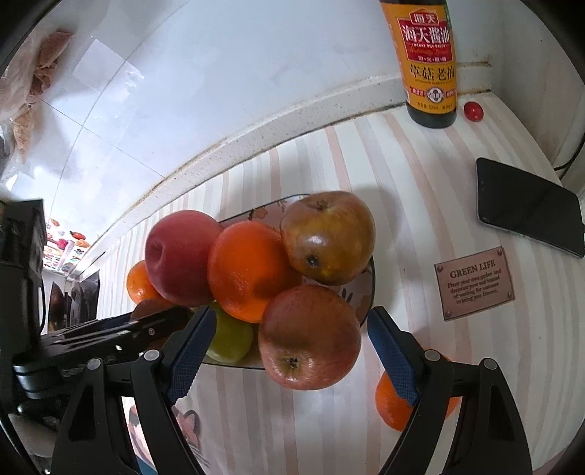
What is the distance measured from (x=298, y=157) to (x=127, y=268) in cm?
42.6

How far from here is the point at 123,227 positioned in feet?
1.421

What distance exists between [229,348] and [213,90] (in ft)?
0.902

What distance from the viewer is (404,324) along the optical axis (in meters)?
0.160

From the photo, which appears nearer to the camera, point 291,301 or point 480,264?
point 291,301

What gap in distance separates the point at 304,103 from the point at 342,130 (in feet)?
0.192

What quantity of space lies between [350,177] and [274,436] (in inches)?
11.07

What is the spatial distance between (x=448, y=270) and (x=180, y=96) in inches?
13.24

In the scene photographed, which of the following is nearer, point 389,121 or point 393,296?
point 393,296

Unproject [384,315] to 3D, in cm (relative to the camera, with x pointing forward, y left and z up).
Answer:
(10.2, -4.5, -3.2)

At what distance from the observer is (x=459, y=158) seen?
0.173 m

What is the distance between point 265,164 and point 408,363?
0.281 meters

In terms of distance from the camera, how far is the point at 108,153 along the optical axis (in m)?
0.248

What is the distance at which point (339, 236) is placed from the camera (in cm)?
12.1

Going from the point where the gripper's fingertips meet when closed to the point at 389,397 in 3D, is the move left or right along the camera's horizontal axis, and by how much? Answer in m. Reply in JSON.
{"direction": "right", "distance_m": 0.062}

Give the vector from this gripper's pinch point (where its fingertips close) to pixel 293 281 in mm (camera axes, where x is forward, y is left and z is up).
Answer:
(30, 0, 13)

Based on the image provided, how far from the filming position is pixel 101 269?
1.683 ft

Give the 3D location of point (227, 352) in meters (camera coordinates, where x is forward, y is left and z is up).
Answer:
(0.171, 0.054, -0.086)

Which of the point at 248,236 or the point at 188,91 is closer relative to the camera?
the point at 248,236

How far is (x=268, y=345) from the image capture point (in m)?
0.109

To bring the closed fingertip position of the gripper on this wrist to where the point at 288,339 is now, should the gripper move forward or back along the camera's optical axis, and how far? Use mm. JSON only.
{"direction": "back", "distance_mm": 25}

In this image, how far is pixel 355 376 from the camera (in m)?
0.164

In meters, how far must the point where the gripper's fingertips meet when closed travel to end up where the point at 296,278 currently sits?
0.035

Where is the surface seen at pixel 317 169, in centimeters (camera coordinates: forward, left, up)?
(24.7, -3.0, 9.1)

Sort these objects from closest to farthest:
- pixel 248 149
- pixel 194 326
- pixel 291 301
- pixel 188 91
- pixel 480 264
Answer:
pixel 194 326 < pixel 291 301 < pixel 480 264 < pixel 188 91 < pixel 248 149

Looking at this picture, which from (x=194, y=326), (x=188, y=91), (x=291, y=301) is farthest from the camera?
(x=188, y=91)

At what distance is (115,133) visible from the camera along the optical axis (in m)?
0.220
